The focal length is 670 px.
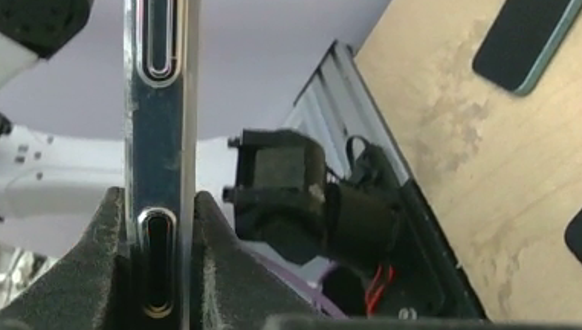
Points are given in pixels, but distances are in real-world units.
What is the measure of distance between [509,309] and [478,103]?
0.166 metres

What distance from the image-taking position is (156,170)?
0.335 feet

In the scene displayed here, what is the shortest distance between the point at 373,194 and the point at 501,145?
0.123m

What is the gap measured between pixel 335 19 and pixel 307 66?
6.8 cm

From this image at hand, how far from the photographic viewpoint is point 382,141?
2.111ft

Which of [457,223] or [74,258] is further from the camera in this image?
[457,223]

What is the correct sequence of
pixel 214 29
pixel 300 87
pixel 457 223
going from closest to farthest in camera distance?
pixel 457 223 < pixel 214 29 < pixel 300 87

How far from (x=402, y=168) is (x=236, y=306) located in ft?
1.738

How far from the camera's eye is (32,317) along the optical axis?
7.6cm

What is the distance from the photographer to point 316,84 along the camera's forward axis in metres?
0.805

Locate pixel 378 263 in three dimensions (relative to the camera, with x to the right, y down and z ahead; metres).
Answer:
(0.067, 0.078, 0.558)

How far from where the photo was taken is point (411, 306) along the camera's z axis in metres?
0.526

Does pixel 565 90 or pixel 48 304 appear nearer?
pixel 48 304

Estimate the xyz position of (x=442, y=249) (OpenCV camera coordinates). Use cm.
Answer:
(10.8, 6.2, 51.9)

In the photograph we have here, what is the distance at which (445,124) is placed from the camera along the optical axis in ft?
1.885

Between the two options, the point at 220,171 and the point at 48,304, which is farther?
the point at 220,171

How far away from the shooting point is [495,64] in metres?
0.528

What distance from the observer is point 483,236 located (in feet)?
1.622

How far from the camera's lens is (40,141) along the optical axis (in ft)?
1.645

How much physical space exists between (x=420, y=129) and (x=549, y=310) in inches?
8.40

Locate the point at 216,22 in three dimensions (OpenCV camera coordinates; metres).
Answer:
(-0.086, -0.163, 0.748)

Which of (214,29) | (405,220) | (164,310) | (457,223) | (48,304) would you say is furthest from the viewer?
(214,29)

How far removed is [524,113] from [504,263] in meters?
0.107
